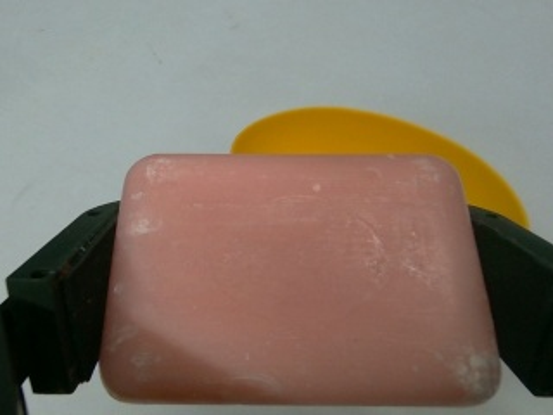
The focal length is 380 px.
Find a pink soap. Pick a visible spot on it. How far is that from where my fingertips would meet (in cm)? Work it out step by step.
Where the fingertips would meet: at (284, 229), depth ≈ 11.2 cm
Pink soap: at (298, 296), depth ≈ 7.1 cm
Ahead = object depth − fingertip depth = 7.1 − 11.2 = -4.1 cm
Right of the fingertips ≈ -0.1 cm
Down from the fingertips ≈ 1.0 cm
Total distance = √(ahead² + right² + down²) = √((-4.1)² + (-0.1)² + 1.0²) = 4.2 cm
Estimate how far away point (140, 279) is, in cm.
7.4
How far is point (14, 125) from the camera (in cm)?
31.2
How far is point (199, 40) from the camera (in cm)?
32.1
